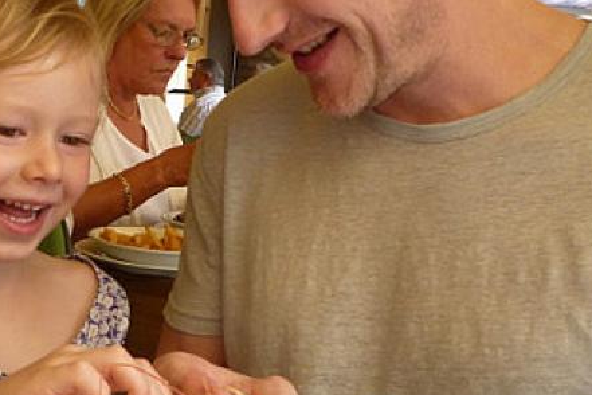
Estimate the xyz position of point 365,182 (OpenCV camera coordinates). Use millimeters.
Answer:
(87, -20, 1234)

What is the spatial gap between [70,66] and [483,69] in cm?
55

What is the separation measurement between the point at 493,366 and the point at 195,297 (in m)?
0.46

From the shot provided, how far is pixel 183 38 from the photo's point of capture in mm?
3363

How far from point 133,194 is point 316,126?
1.57 meters

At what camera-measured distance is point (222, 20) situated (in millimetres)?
10924

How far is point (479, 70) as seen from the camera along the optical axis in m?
1.20

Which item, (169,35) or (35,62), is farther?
(169,35)

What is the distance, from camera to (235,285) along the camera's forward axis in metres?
1.33

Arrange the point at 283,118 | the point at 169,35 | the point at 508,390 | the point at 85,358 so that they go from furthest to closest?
the point at 169,35
the point at 283,118
the point at 508,390
the point at 85,358

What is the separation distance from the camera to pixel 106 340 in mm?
1476

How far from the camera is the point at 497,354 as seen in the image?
43.5 inches

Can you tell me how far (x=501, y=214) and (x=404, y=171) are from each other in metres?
0.14

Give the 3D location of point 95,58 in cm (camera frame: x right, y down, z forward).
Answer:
(-29, -20, 138)

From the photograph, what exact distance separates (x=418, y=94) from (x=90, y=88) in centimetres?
46

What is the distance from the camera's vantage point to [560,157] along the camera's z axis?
44.4 inches

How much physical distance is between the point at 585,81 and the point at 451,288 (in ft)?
0.95

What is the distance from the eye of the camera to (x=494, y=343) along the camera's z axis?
3.64 feet

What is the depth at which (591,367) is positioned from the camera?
1083mm

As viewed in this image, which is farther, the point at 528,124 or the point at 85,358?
the point at 528,124

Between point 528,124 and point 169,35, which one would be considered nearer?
point 528,124

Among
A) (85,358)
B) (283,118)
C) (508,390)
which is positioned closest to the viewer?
(85,358)

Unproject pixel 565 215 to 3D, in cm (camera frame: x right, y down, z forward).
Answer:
(30, 2, 111)
